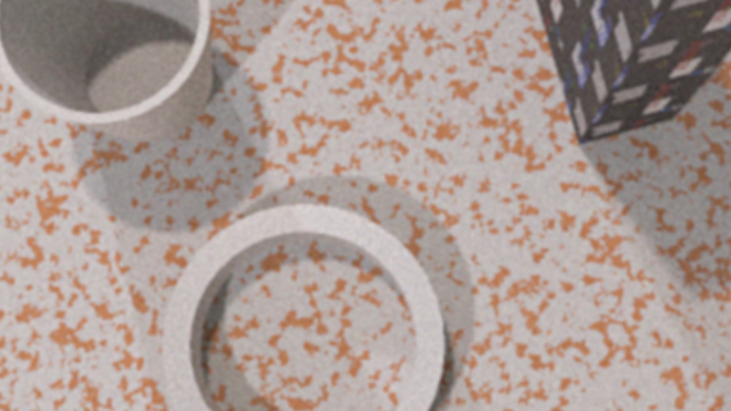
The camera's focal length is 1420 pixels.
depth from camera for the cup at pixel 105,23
roughly 50.9 centimetres
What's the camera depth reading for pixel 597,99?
roughly 44.8 centimetres
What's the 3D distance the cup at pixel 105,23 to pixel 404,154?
roughly 11.6 centimetres
